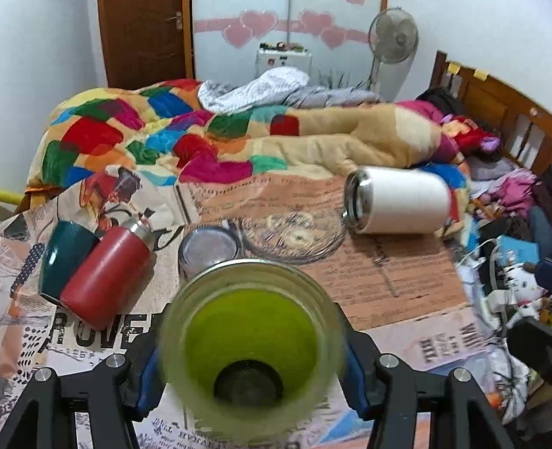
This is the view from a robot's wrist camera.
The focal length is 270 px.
[request] How far from the camera would you say pixel <193, 60> is? Answer in a sentence.
[reply] The depth of pixel <193, 60> is 164.5 cm.
[request] Which lies at the greater depth: pixel <69, 259> or pixel <427, 259>? Answer in a sentence.
[reply] Depth comparison of pixel <69, 259> and pixel <427, 259>: the farther is pixel <427, 259>.
[request] Pixel <221, 176> and pixel <427, 259>: distance? Answer in a sentence.
[reply] A straight line from pixel <221, 176> to pixel <427, 259> would be 42.3 cm long.
[request] How far is pixel <165, 442> from where the picture was taken? Answer in a sentence.
[reply] Relative to the camera, pixel <165, 442> sits at a depth of 15.6 cm.
[request] camera to pixel <95, 103> distance pls
Answer in a sentence.
[reply] Relative to the camera, pixel <95, 103> sits at a depth of 61.9 cm.
[request] Give me the range from the camera to pixel <221, 176>. Answer in a sentence.
[reply] Relative to the camera, pixel <221, 176> sits at a depth of 55.1 cm.
[request] i need the depth for pixel <340, 47>
Answer in a sentence.
[reply] In camera coordinates, pixel <340, 47> has a depth of 174.4 cm.
